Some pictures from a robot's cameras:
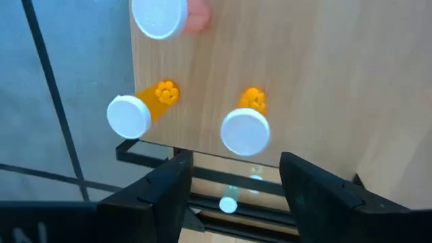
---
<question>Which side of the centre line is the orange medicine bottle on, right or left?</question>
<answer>Left.</answer>
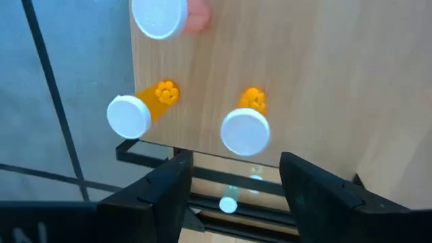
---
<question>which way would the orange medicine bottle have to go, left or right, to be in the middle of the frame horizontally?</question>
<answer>Right.</answer>
